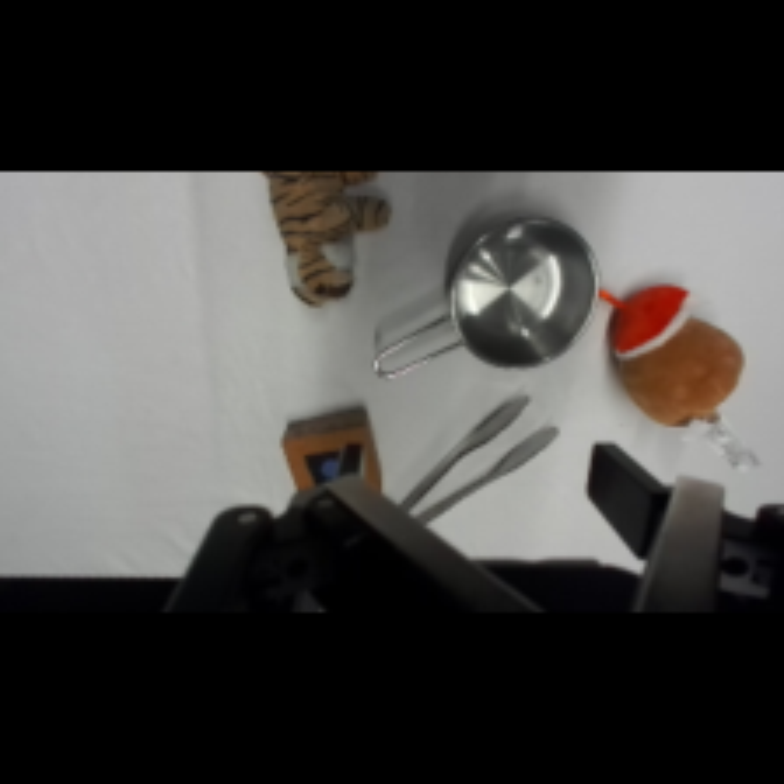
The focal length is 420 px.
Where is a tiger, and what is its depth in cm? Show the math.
Position in the image: (320, 229)
Edges: (286, 240), (385, 221)
Size in pixels = sqrt((385 - 286)^2 + (240 - 221)^2) = 101 px
True size ≈ 9.0 cm
Depth = focal length * true size / size in pixels = 420 * 9.0 / 101 = 37.4 cm
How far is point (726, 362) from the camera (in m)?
0.392
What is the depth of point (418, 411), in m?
0.475
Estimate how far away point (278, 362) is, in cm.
44.6
